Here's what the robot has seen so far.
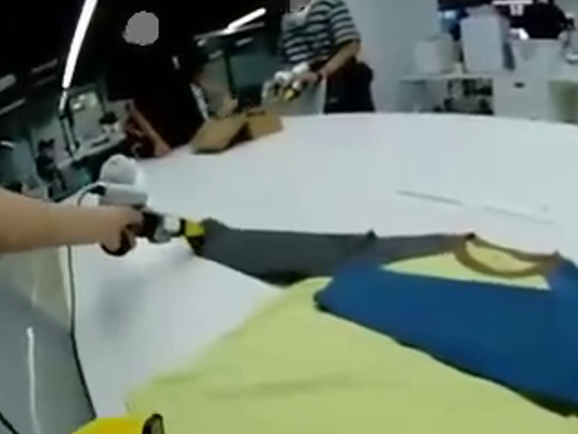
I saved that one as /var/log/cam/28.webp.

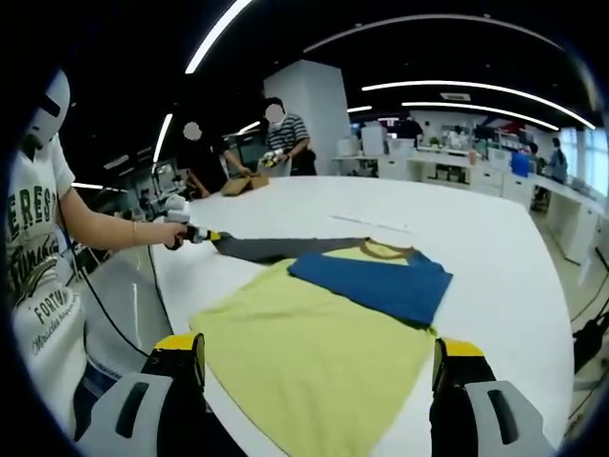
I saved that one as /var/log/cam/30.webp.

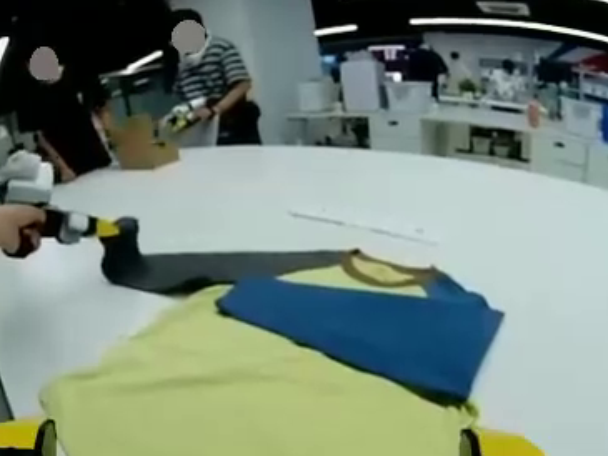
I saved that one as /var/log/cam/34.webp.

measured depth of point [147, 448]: 8.8 inches
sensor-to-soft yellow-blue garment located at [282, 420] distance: 9.9 inches
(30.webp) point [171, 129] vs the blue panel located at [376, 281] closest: the blue panel located at [376, 281]
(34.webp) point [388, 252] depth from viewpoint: 19.6 inches
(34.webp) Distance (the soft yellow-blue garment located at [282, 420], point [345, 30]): 218.1 inches
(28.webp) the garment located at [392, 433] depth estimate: 9.7 inches
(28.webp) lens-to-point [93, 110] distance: 181.2 inches
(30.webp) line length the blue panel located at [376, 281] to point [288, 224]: 15.3 inches
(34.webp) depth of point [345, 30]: 187.0 inches
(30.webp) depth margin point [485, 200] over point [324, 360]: 15.2 inches
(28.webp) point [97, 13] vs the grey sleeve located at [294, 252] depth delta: 116.6 inches
